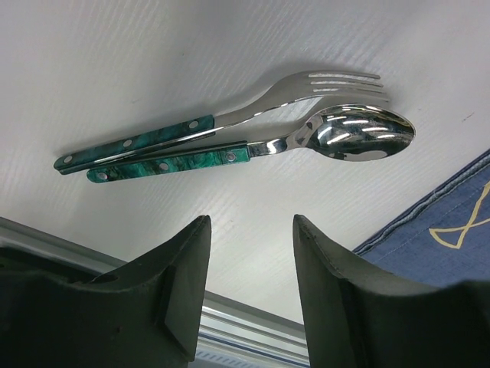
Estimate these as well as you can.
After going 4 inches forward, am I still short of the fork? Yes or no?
no

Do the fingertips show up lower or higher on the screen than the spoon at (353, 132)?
In the picture, the fingertips appear lower than the spoon at (353, 132).

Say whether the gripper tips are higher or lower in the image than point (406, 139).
In the image, the gripper tips appear lower than point (406, 139).

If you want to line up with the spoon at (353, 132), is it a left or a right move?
That's right.

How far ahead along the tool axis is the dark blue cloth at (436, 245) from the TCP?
2.0 inches along the approach axis.

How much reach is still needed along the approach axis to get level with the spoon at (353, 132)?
2.1 inches forward.

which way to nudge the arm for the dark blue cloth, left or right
Right, as far as I can tell.

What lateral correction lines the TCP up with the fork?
Roughly 1.1 inches to the right.

